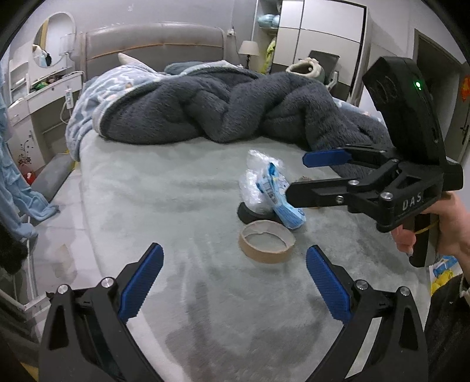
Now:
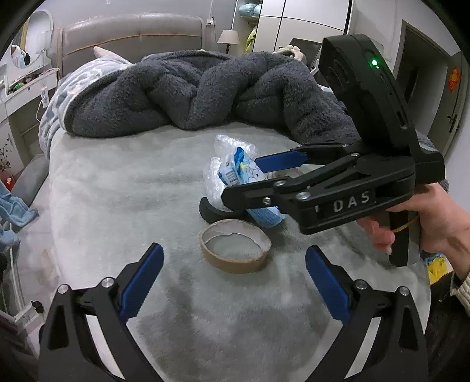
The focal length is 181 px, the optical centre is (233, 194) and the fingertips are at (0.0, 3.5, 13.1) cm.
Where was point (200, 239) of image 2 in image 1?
[241, 235]
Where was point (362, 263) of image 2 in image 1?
[372, 263]
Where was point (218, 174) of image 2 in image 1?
[256, 184]
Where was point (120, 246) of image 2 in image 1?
[169, 240]
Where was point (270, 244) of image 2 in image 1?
[295, 241]
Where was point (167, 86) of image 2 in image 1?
[203, 102]
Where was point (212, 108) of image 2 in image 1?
[242, 124]
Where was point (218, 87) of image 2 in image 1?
[248, 105]
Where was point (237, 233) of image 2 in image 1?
[268, 232]
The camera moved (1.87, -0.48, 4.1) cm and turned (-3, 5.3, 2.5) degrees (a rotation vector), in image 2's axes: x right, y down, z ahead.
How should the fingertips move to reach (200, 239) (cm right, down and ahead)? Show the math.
Same point in image 1: (241, 235)
Lens distortion: small
With the camera's turn undone = (241, 235) rotated by (3, -5.3, -2.5) degrees = (226, 225)
Disparity in x = 226 − 200 = 26 px
Pixels from centre = 226 − 233 = -7 px
Depth = (focal length × move right − pixels from centre × move ahead) ÷ disparity = (181 × 1.87 − (-7) × 4.1) ÷ 26 = (338.47 − (-28.7)) ÷ 26 = 367.17 ÷ 26 = 14.1 cm
Right of the camera ≈ -2.6 cm
Down from the camera ≈ 3.7 cm
From the fingertips = (right, down, depth) − fingertips = (-2.6, 3.7, 14.1) − (0.0, 3.5, 13.1) = (-2.6, 0.2, 1.0) cm
Between the fingers? maybe
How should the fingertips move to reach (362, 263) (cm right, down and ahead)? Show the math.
Same point in image 1: (372, 263)
Lens distortion: large, but it has little effect on this depth
With the camera's turn undone = (372, 263) rotated by (3, -5.3, -2.5) degrees = (347, 243)
Disparity in y = 243 − 263 = -20 px
Pixels from centre = 243 − 194 = 49 px
Depth = (focal length × move down − pixels from centre × move ahead) ÷ disparity = (181 × (-0.48) − 49 × 4.1) ÷ (-20) = (-86.88 − 200.9) ÷ (-20) = -287.78 ÷ (-20) = 14.4 cm
Right of the camera ≈ 13.7 cm
Down from the camera ≈ 7.3 cm
From the fingertips = (right, down, depth) − fingertips = (13.7, 7.3, 14.4) − (0.0, 3.5, 13.1) = (13.7, 3.8, 1.3) cm
Between the fingers? no
